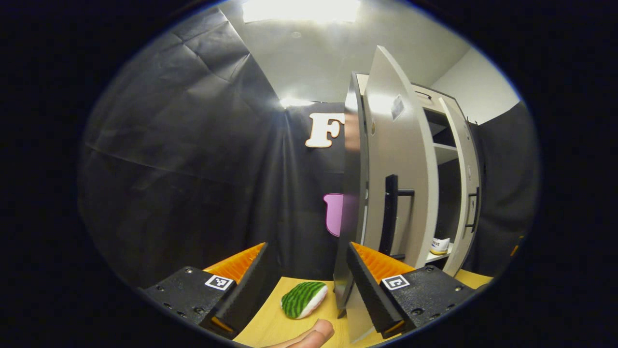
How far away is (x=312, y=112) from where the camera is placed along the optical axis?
3.514 ft

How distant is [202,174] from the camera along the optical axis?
38.2cm

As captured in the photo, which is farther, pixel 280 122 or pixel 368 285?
pixel 280 122

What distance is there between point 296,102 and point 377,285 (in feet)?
4.320

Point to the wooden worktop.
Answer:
[271,324]

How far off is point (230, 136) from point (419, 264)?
650mm

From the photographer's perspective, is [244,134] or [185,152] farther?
[244,134]

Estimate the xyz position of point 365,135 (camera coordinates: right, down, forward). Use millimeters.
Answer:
(163, -131, 402)

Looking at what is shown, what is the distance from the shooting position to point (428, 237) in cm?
12.0

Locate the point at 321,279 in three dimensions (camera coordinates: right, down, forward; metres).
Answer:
(0.095, 0.824, 0.854)

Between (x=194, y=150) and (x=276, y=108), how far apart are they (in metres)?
0.762

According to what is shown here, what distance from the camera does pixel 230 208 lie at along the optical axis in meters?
0.530

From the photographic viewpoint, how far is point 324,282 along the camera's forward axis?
0.689 meters

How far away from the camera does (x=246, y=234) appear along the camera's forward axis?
26.77 inches

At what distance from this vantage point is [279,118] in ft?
3.352

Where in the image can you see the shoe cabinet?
[448, 159]

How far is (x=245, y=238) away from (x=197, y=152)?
487 mm

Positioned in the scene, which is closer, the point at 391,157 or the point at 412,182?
the point at 412,182

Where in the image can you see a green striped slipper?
[302,300]

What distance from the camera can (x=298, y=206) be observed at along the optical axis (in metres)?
0.950
